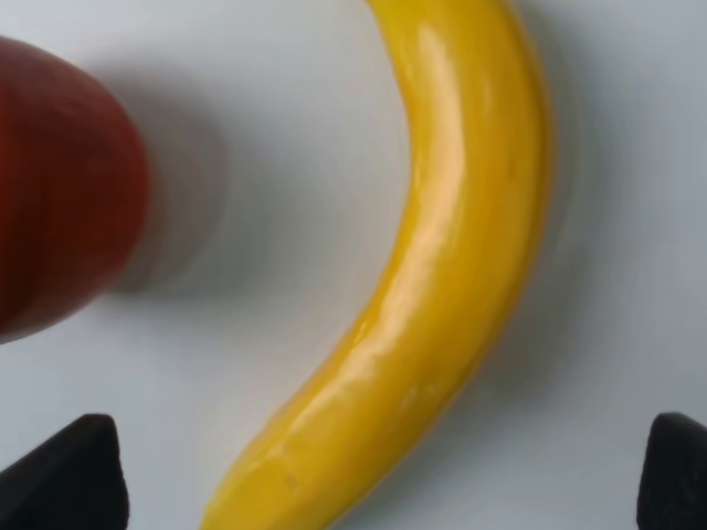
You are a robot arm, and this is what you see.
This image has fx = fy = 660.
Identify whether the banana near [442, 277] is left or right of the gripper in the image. Right
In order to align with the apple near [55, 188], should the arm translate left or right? Left
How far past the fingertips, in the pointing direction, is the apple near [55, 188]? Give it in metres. Roughly 0.046 m
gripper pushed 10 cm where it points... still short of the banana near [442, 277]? No
